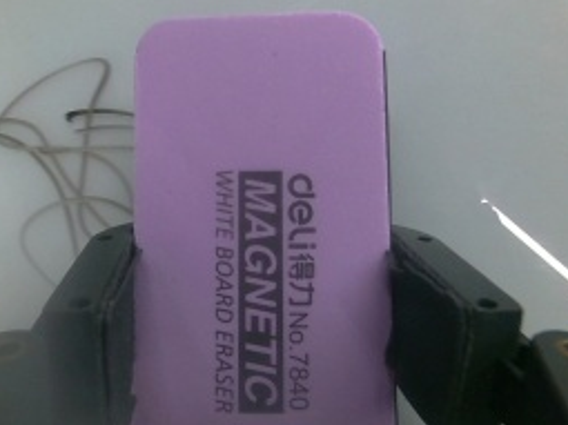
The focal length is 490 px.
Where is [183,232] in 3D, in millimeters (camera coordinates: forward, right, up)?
(80, -17, -3)

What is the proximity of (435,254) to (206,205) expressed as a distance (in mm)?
38

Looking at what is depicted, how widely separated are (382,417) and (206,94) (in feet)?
0.199

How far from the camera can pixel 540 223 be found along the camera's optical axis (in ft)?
0.378

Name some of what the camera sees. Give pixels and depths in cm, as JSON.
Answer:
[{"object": "scribble", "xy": [61, 154], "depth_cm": 14.6}, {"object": "purple eraser", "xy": [261, 254], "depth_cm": 7.9}]

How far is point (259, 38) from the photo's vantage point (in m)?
0.084

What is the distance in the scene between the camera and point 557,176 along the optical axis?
115 mm

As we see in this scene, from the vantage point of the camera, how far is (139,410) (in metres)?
0.076

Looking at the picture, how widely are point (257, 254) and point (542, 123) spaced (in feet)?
0.253

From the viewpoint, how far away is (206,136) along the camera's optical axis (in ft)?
0.269

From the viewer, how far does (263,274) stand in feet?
0.259

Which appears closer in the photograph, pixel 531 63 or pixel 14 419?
pixel 14 419

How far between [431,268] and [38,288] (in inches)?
4.68

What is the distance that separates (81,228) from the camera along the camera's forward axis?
0.461 feet

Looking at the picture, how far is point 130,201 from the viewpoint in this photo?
138mm

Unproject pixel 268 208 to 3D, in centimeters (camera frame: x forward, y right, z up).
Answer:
(8.0, -0.3, 0.1)

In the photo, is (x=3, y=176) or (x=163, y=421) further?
(x=3, y=176)

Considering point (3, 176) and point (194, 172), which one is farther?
point (3, 176)
